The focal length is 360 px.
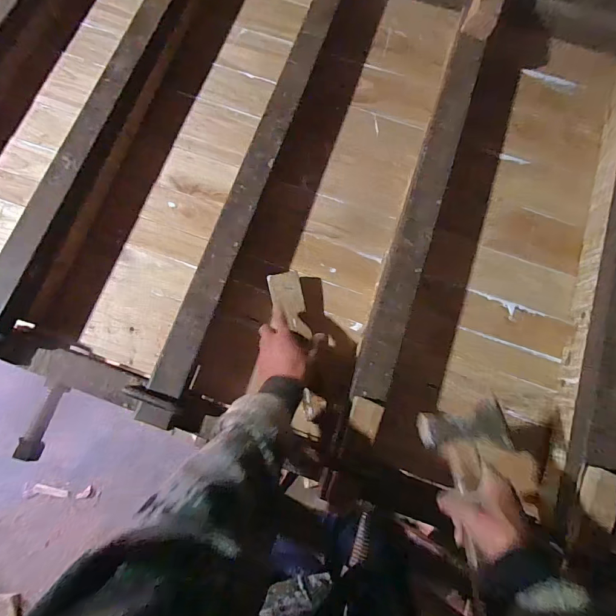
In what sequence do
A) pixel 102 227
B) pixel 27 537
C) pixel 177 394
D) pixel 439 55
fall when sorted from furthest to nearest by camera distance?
pixel 27 537, pixel 439 55, pixel 102 227, pixel 177 394

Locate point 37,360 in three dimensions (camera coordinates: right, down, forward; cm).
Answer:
(-47.4, 9.3, 61.4)

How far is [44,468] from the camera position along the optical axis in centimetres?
129.7

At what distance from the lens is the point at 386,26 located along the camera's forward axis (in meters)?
0.843

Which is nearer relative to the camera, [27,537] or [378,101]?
[378,101]

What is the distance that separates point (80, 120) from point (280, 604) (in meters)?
0.911

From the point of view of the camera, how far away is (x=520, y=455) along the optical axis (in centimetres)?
66.4

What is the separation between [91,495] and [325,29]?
1.610m

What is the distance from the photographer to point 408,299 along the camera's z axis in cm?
60.8

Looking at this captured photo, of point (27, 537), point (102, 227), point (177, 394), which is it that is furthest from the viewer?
point (27, 537)

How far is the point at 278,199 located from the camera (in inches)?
27.56

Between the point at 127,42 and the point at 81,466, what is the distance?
136.0 centimetres

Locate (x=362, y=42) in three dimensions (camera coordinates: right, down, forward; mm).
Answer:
(119, -592, 819)

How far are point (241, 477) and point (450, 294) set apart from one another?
0.523 m

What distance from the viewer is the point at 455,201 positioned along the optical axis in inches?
30.62

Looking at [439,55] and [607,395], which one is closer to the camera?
[607,395]

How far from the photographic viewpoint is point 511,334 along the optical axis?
708mm

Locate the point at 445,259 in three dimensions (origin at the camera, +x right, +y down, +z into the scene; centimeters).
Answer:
(27.0, -9.6, 73.5)

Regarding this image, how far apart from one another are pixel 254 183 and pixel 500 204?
1.651ft

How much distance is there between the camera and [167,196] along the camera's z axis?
728mm

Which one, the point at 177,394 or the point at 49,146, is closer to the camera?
the point at 177,394

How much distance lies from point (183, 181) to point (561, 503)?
0.872 meters

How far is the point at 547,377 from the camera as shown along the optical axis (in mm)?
698
